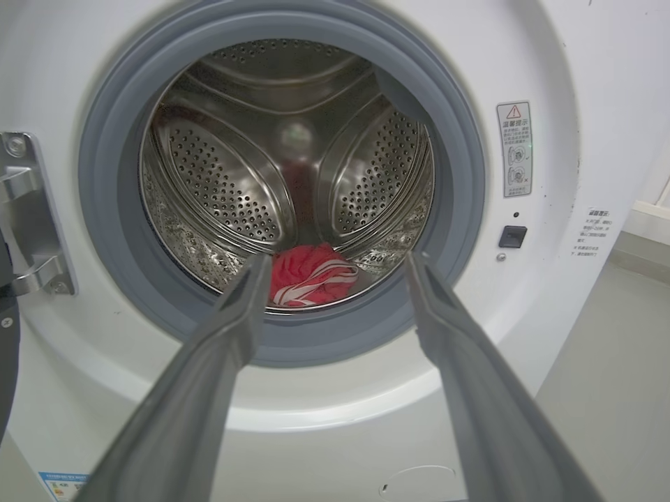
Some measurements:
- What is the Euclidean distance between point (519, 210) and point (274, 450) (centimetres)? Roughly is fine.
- approx. 39 cm
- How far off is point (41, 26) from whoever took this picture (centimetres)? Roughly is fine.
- approx. 22 cm
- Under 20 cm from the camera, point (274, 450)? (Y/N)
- N
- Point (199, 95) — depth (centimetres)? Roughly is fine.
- approx. 60 cm
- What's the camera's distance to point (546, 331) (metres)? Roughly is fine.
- approx. 0.36 m
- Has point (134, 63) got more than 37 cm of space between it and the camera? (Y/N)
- N
